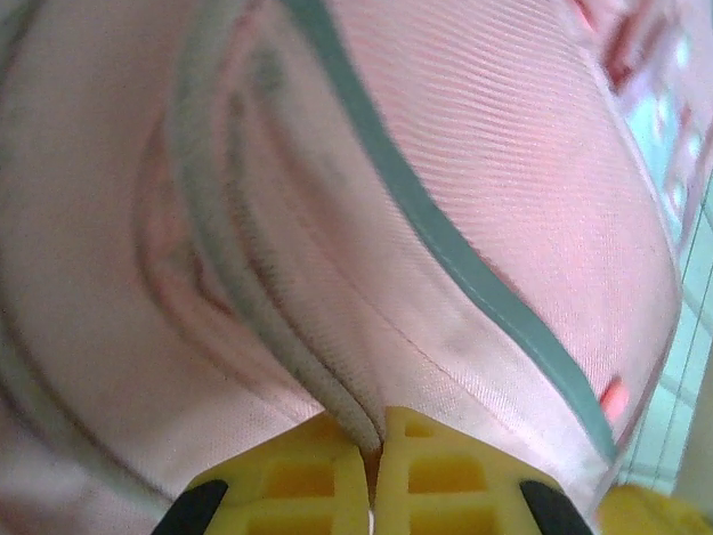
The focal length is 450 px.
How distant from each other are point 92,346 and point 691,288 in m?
0.61

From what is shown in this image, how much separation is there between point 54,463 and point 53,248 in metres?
0.05

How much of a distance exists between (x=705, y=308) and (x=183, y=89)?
0.67 m

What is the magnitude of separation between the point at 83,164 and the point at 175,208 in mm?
22

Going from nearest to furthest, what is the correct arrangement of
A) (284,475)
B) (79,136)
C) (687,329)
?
(284,475) < (79,136) < (687,329)

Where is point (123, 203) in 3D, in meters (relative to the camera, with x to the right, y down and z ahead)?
(-0.055, -0.015, 0.106)

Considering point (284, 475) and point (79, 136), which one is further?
point (79, 136)

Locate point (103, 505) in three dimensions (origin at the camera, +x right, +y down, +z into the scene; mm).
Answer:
(-60, 57, 106)

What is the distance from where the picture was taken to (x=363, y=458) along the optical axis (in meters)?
0.07

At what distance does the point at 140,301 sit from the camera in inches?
4.29

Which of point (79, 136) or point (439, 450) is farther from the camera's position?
point (79, 136)

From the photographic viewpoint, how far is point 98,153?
10.4cm

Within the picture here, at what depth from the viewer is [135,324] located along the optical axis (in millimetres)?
109

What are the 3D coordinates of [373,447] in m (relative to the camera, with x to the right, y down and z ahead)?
(0.003, 0.030, 0.075)

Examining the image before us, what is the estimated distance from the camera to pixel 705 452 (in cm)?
60.6

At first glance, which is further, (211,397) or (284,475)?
(211,397)

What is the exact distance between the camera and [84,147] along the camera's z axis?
10.2 centimetres

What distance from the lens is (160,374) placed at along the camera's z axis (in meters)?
0.11

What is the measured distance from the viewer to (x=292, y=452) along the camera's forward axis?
0.07m

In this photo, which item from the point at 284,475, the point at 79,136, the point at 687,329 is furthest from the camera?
the point at 687,329

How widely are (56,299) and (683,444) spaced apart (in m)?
0.74

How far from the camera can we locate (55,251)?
0.327 ft
